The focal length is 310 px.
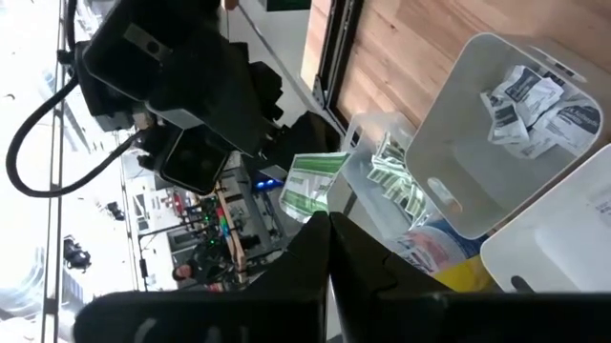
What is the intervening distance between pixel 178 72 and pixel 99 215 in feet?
12.61

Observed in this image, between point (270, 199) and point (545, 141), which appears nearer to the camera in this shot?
point (545, 141)

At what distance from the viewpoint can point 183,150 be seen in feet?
0.77

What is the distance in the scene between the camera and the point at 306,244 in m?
0.08

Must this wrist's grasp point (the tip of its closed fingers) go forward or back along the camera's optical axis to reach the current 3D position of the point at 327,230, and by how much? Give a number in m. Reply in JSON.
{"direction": "back", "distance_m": 0.022}

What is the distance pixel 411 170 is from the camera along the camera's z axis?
40.9cm

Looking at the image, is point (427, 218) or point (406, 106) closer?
point (427, 218)

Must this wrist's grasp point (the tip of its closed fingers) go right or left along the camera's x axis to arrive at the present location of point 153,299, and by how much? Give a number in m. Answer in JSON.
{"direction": "left", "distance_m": 0.027}

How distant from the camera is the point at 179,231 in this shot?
3.79 metres

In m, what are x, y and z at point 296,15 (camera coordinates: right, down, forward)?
(-0.092, -1.332, 2.582)

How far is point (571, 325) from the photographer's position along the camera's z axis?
36 millimetres

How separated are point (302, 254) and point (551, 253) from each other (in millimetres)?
392

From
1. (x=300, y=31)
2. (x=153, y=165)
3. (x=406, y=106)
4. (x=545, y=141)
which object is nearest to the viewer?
(x=153, y=165)

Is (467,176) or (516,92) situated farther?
(467,176)

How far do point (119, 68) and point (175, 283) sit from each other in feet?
12.94

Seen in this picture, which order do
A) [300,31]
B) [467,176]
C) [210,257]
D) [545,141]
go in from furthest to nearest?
1. [210,257]
2. [300,31]
3. [467,176]
4. [545,141]

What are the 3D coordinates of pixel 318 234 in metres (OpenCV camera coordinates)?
(0.003, 0.016, 0.083)

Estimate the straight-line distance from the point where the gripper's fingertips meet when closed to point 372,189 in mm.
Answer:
468

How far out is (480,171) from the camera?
399 millimetres

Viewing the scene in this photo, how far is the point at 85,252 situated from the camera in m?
3.12

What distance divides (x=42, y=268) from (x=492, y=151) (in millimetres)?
3427

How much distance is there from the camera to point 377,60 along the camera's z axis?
0.54m

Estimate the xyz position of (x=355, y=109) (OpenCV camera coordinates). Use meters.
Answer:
(0.099, -0.134, 0.637)

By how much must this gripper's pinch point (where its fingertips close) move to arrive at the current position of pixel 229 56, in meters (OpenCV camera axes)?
(-0.055, -0.087, 0.068)

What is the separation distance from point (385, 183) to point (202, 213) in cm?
370.7

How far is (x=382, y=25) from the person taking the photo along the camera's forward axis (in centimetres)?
50.5

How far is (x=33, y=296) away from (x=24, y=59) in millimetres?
2127
